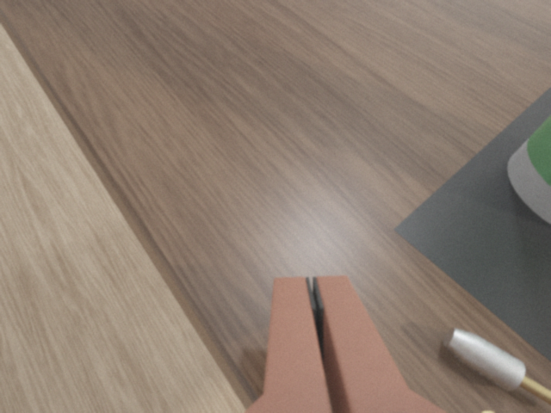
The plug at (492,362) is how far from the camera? 4.4 in.
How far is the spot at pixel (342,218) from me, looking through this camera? 6.0 in.
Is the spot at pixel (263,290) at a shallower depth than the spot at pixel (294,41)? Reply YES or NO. YES.
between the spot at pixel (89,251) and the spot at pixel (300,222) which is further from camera The spot at pixel (89,251).
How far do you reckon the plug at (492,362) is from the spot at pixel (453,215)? 2.8 in.
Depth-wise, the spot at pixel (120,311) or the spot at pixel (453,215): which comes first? The spot at pixel (453,215).
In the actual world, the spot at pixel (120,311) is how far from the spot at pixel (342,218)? 38.3 in.
